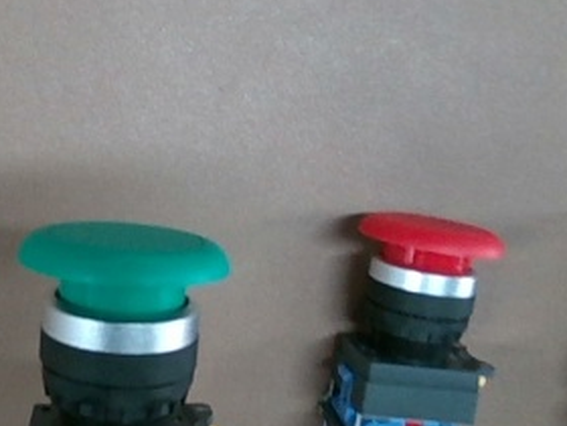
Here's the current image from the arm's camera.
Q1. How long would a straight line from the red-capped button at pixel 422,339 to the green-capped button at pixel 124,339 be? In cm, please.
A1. 11 cm

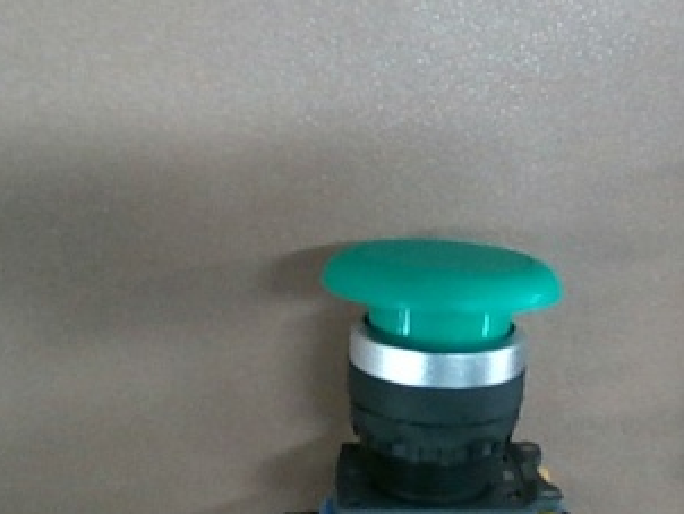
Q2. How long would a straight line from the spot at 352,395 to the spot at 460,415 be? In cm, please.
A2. 2 cm

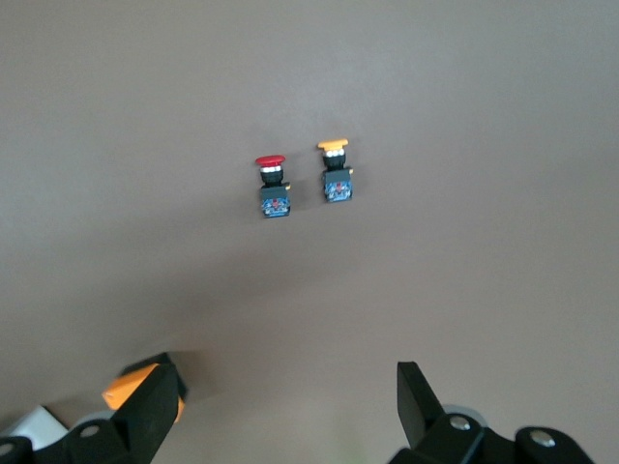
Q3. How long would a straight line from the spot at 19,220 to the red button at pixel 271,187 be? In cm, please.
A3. 35 cm

